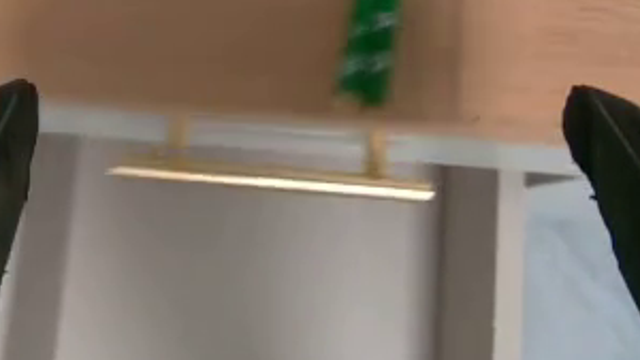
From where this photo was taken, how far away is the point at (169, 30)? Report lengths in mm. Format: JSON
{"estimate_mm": 212}
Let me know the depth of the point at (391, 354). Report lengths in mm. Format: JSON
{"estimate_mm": 614}
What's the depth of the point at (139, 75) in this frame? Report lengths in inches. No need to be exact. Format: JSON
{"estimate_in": 8}
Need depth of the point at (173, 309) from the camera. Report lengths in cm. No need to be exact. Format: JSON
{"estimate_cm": 60}
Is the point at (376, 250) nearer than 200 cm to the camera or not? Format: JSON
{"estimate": true}
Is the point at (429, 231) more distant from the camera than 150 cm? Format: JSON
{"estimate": false}
